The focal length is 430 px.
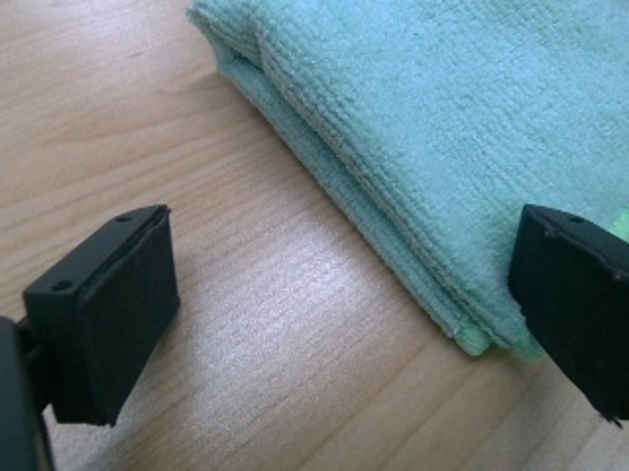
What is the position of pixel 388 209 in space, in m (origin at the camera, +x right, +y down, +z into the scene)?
(0.017, -0.006, 0.096)

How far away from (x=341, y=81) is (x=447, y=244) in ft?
0.144

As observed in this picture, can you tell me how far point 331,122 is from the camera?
0.322 ft

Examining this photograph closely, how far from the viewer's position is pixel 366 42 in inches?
4.03

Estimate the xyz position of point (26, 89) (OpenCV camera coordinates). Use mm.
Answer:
(-86, -44, 127)

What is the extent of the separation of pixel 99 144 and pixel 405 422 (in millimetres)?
108

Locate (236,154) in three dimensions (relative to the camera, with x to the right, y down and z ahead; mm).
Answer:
(-22, -23, 121)

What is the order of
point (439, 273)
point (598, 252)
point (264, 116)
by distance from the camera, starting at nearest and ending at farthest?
point (598, 252) < point (439, 273) < point (264, 116)

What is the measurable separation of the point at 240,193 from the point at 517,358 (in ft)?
0.263

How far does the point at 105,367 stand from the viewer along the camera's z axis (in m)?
0.067

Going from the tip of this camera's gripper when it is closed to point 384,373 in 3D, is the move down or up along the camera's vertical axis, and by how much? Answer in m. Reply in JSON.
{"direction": "down", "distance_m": 0.029}

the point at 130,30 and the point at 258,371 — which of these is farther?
the point at 130,30

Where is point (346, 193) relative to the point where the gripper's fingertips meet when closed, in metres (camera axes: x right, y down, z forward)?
(-0.003, -0.012, -0.007)

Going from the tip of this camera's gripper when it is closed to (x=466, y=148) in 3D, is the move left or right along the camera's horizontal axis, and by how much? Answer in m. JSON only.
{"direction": "right", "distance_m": 0.025}

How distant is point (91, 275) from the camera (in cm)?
6.6

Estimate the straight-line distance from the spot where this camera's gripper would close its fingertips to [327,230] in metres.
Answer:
0.008

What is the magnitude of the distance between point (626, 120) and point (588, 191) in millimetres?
23

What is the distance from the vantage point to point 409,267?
0.099 metres

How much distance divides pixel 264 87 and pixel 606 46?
91mm

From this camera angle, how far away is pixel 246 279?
104 mm

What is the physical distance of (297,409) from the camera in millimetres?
92

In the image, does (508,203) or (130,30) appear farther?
(130,30)

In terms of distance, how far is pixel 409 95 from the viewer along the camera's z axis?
0.330 ft

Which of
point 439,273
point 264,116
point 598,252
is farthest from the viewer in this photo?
point 264,116

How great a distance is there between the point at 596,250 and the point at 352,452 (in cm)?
6.1

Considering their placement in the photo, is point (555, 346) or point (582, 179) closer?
point (555, 346)

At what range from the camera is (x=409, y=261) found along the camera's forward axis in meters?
0.098
